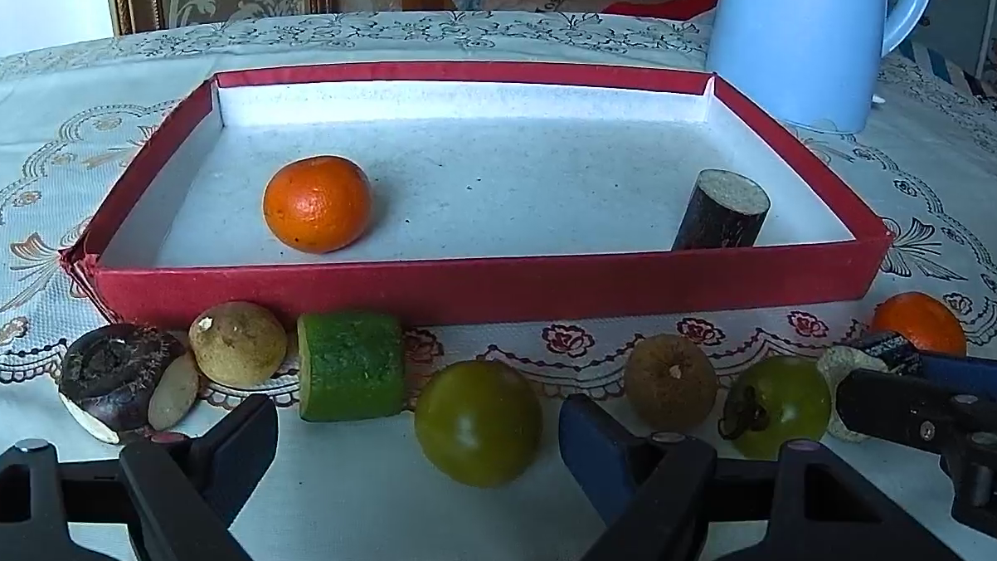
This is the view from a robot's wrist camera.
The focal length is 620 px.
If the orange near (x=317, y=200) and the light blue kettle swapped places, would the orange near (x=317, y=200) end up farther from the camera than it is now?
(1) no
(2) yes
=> (2) yes
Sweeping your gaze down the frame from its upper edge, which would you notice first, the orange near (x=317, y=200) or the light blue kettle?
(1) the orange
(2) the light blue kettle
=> (2) the light blue kettle
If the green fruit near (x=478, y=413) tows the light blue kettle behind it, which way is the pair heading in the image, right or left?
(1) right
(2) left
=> (2) left
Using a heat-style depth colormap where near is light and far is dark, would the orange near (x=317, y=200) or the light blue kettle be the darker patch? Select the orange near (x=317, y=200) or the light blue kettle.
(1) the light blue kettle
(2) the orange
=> (1) the light blue kettle
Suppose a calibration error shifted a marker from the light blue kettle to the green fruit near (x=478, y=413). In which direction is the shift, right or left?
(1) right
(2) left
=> (2) left
